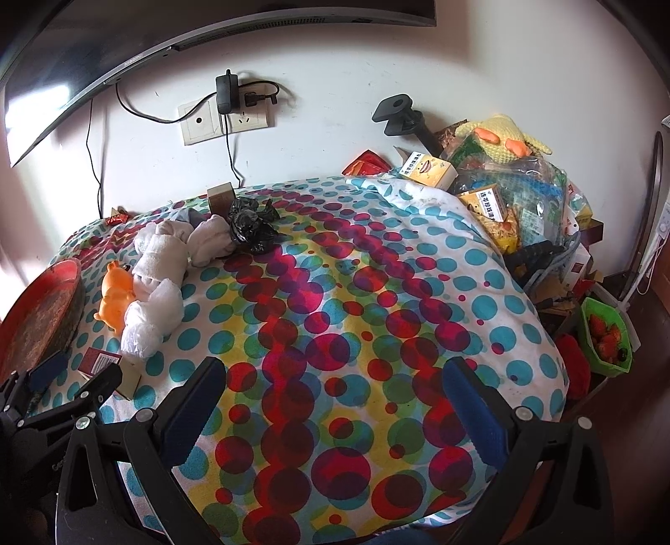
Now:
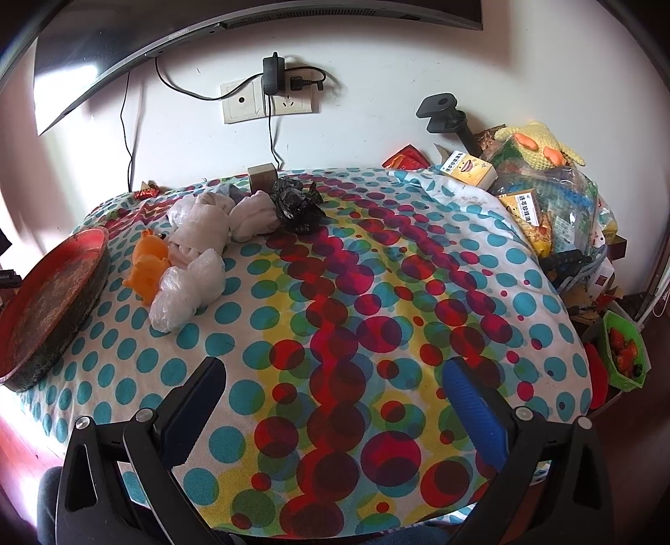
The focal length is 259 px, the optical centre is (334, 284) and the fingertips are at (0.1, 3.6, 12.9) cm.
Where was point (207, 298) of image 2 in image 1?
[169, 326]
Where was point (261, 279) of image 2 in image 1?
[218, 304]
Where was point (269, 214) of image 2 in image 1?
[224, 237]
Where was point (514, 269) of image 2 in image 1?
[474, 271]
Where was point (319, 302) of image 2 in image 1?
[270, 324]
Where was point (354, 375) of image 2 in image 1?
[303, 394]
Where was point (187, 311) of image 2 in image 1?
[154, 339]
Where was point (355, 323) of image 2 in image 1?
[305, 342]
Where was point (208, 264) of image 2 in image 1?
[166, 293]
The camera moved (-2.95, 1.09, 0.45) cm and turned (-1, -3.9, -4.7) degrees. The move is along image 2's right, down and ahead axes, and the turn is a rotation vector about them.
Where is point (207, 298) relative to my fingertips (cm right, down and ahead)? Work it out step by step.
In image 1: (169, 326)
Lens distortion: too large to triangulate
Depth ≈ 20.3 cm
Right of the camera ≈ -10.9 cm
Down from the camera ≈ 1.2 cm
From the fingertips = (right, down, depth) - fingertips = (-10.9, 1.2, 20.3) - (0.1, 3.6, 12.9) = (-11.0, -2.4, 7.4) cm
If I closed now, would that point be between the fingertips? no
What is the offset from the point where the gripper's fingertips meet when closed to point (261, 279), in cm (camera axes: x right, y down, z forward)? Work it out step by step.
In image 1: (218, 304)
Lens distortion: too large to triangulate
Depth ≈ 23.9 cm
Right of the camera ≈ -6.9 cm
Down from the camera ≈ -0.5 cm
From the fingertips = (right, down, depth) - fingertips = (-6.9, -0.5, 23.9) - (0.1, 3.6, 12.9) = (-7.0, -4.1, 11.0) cm
If I closed now, would that point be between the fingertips? no
